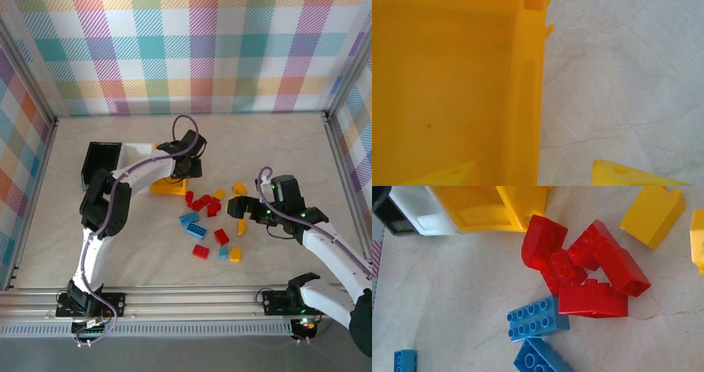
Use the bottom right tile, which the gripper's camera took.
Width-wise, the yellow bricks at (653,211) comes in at 0.035 meters.
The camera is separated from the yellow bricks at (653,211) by 0.201 meters.
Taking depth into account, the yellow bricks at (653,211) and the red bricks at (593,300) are 0.079 meters apart.
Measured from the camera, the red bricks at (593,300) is 0.191 meters away.
